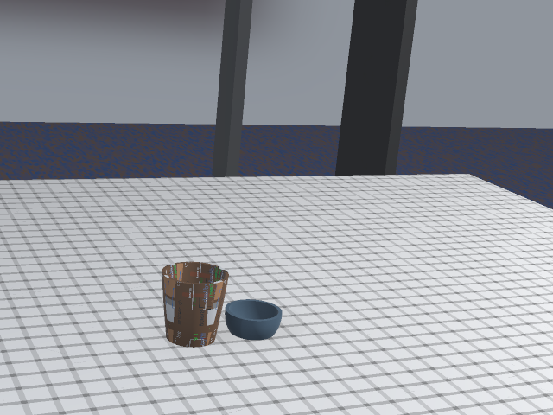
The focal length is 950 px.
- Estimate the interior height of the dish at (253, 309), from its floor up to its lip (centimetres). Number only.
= 1.7
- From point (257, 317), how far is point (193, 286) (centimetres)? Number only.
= 10.6
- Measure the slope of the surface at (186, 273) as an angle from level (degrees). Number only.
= 84
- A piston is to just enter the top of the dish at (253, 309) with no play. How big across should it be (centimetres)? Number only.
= 4.5
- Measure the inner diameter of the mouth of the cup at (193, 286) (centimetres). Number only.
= 5.2
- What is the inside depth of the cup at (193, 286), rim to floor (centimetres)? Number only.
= 5.7
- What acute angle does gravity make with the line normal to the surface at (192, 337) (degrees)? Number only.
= 82
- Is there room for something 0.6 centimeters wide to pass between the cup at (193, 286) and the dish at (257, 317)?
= yes
